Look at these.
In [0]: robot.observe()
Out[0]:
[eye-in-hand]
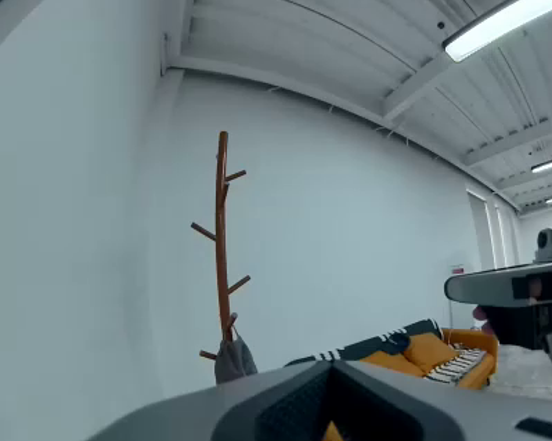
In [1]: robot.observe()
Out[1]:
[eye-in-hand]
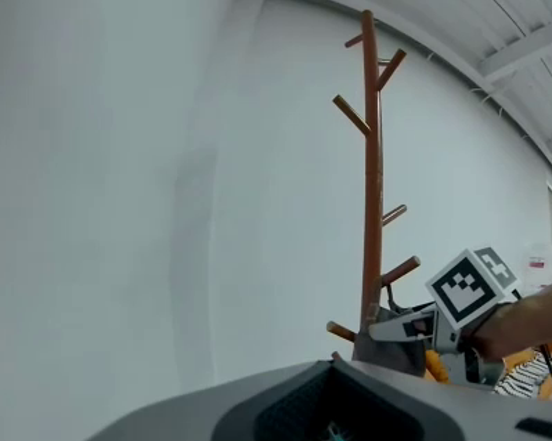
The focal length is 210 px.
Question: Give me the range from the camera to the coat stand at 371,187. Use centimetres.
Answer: 34.2 cm.

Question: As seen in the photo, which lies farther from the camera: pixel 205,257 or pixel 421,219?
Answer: Pixel 421,219.

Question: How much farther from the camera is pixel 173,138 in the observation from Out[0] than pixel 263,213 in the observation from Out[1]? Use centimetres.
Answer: 46.0 cm.

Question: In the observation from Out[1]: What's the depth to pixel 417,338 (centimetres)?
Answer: 19.6 cm.

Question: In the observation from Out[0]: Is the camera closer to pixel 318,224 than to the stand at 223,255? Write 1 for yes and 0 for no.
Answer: 0

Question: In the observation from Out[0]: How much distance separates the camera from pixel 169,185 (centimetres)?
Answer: 118.0 cm.

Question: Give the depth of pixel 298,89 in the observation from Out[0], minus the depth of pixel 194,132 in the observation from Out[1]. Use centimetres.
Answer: 77.0 cm.

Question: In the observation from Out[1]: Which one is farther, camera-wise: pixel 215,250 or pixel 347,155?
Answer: Pixel 347,155.

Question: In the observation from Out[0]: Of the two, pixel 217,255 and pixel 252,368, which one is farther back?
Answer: Pixel 217,255.

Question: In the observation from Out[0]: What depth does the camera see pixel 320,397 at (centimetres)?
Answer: 7.4 cm.

